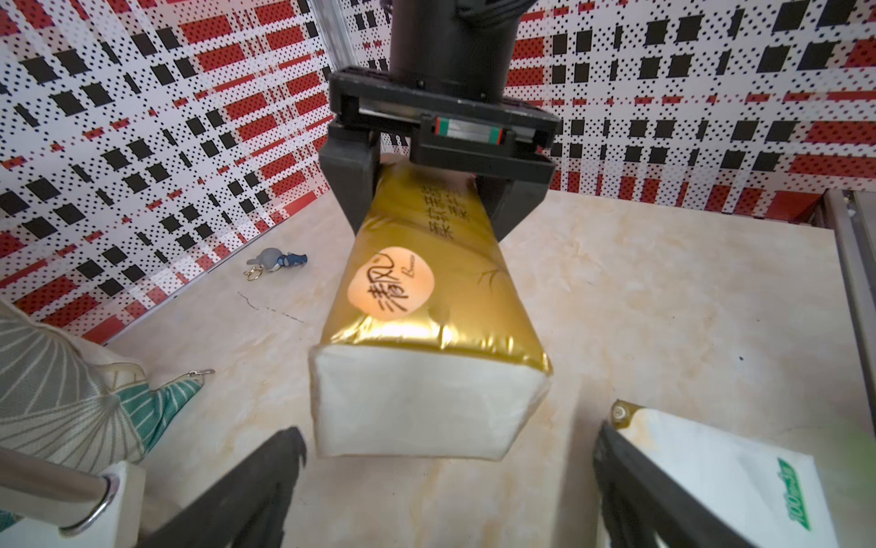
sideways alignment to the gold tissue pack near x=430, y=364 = Left by 0.4 centimeters
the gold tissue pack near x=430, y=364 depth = 9.5 centimeters
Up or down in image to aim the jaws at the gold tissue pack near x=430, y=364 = Up
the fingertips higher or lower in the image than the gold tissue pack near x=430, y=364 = Lower
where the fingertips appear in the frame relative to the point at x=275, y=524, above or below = Above
